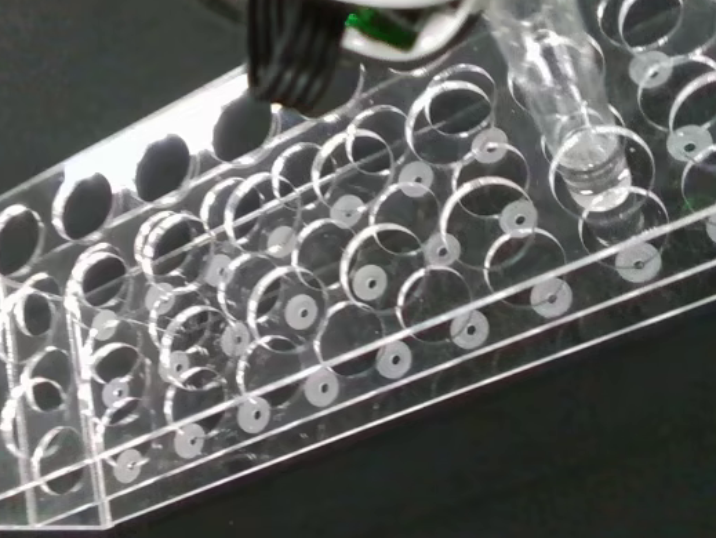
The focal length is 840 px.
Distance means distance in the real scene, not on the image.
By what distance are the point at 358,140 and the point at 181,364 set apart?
9.0cm

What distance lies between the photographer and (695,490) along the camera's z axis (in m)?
0.207

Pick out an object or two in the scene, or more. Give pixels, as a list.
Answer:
- tube (564, 88)

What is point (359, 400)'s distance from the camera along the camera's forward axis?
242 millimetres

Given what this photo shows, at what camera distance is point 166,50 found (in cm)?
31.1

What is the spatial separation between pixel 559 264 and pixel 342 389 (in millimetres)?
72

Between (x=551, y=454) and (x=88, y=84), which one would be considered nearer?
(x=551, y=454)

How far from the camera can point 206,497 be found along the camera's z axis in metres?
0.258

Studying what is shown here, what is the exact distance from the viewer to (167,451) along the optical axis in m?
0.264

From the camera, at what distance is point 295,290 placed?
0.849 feet

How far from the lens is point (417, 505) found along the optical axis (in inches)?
9.15

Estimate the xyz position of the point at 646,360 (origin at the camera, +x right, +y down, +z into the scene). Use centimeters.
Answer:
(7.3, 2.3, 21.9)

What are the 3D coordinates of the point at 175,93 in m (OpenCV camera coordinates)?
(-0.066, -0.064, 0.304)

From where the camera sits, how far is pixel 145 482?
0.264 m

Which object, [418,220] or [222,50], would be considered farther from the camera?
[222,50]

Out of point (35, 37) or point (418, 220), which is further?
point (35, 37)

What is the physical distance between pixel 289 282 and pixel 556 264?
8.1 cm

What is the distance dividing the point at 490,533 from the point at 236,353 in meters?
0.092
